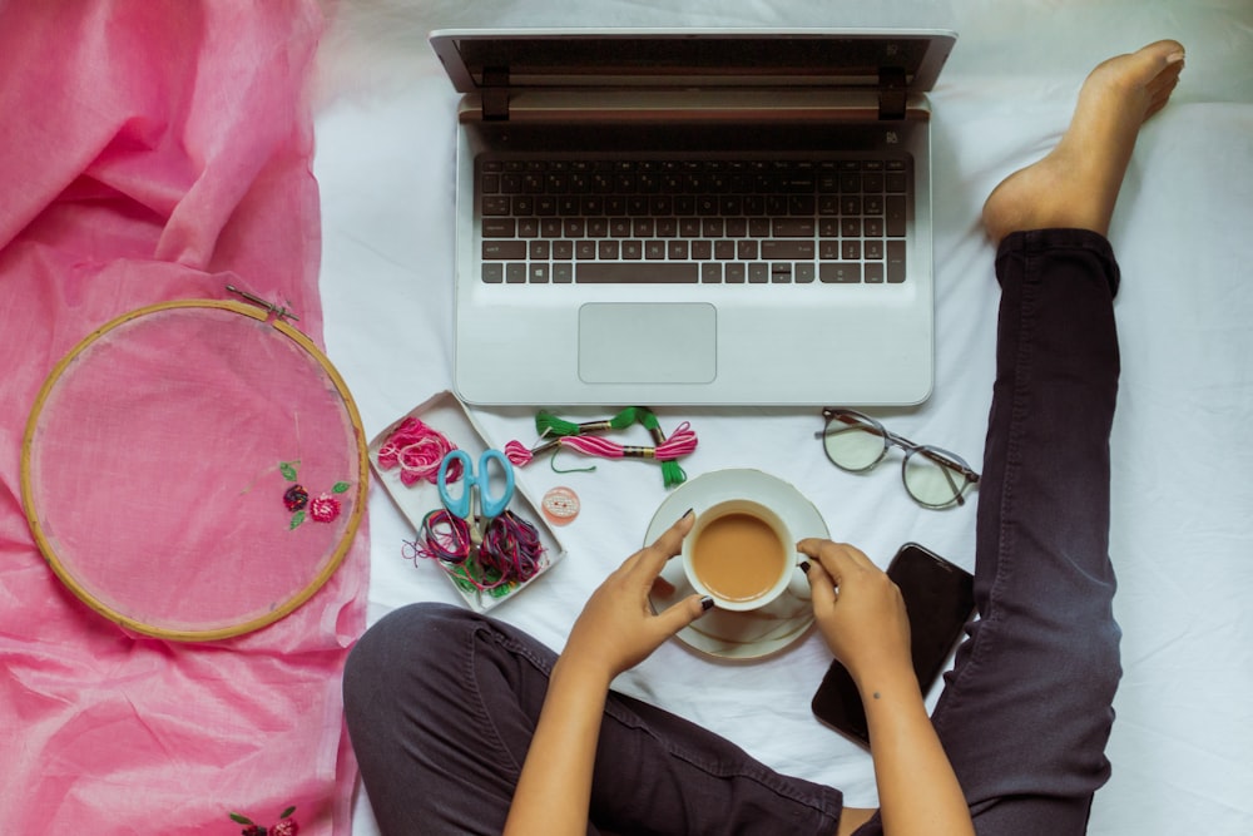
Check the length of the laptop keyboard. A rough figure will do. Answer in a sentence.
Measured end to end, the laptop keyboard is approximately 0.3 m.
0.5 m of clearance, enough for the embroidery hoop? True or false?
true
Tell me if the black smartphone is wider than 0.2 m. True or false?
false
